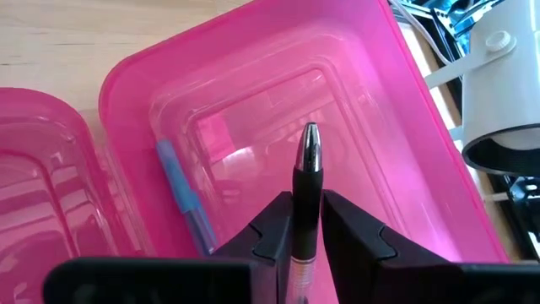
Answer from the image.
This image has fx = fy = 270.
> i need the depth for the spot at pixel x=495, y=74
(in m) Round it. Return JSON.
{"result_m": 0.25}
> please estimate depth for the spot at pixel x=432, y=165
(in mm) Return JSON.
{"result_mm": 133}
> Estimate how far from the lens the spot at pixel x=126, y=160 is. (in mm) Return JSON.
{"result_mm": 143}
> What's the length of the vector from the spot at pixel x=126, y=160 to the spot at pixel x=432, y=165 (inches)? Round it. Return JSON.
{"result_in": 6}
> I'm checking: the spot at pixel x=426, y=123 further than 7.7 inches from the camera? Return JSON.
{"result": false}
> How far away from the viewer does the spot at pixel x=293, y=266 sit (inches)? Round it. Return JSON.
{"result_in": 4}
